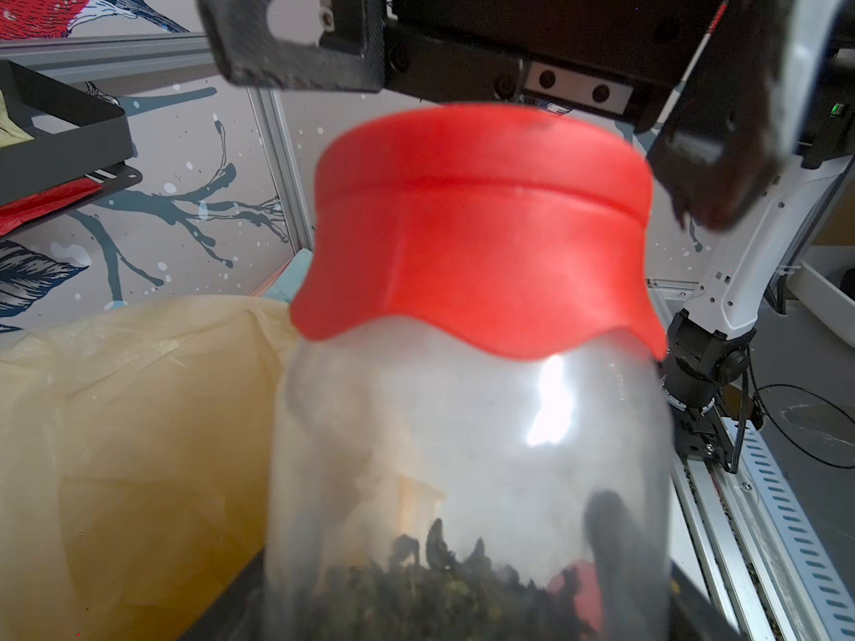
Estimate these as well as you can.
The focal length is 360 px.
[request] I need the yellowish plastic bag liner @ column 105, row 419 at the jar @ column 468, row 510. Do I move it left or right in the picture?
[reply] right
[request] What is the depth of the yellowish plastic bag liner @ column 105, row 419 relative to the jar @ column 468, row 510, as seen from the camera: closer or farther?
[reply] farther
